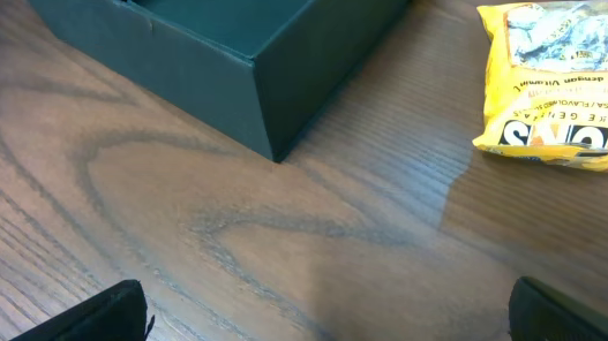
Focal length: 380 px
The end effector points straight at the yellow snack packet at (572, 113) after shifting 12.5 cm to the right and 2.0 cm up.
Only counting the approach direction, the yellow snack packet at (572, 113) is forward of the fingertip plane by 11.1 cm.
